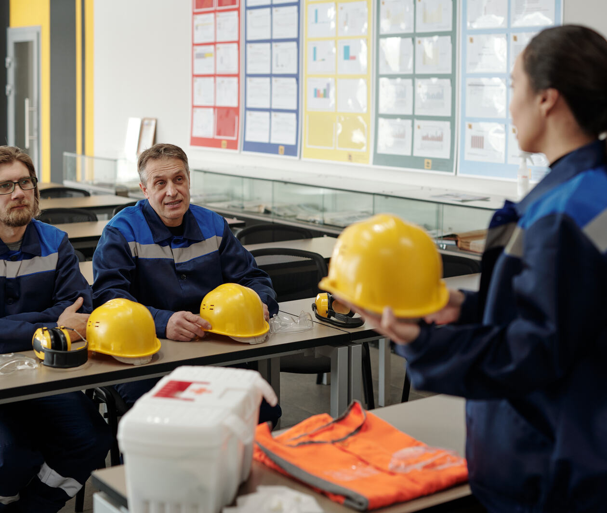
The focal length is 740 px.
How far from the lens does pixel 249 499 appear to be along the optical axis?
1.29m

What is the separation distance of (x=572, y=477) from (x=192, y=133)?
672 centimetres

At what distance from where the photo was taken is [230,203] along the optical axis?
5723 millimetres

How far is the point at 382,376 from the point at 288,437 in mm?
1802

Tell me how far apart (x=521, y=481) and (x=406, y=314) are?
1.10ft

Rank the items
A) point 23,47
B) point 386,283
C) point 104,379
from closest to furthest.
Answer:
point 386,283
point 104,379
point 23,47

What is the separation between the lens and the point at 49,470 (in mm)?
2279

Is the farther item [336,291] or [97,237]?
[97,237]

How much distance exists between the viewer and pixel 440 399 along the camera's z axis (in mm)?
1890

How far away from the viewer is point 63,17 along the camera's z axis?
9602mm

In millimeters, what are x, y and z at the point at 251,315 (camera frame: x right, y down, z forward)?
(-172, 194, 2416)

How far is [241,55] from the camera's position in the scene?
6809mm

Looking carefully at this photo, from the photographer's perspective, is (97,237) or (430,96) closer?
(97,237)

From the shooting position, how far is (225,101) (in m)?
7.03

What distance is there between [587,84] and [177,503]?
0.92 metres

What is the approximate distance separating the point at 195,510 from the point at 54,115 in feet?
31.6

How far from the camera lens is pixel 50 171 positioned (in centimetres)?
1042

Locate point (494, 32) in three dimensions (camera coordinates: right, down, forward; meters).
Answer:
(1.23, -1.44, 4.73)

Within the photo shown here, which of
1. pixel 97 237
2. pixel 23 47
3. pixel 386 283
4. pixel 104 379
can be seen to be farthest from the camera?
pixel 23 47

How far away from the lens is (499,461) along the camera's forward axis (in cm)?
119

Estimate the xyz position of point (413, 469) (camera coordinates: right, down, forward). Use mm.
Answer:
(215, 416, 1438)

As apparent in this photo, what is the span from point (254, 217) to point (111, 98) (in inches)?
165

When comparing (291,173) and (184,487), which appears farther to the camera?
(291,173)
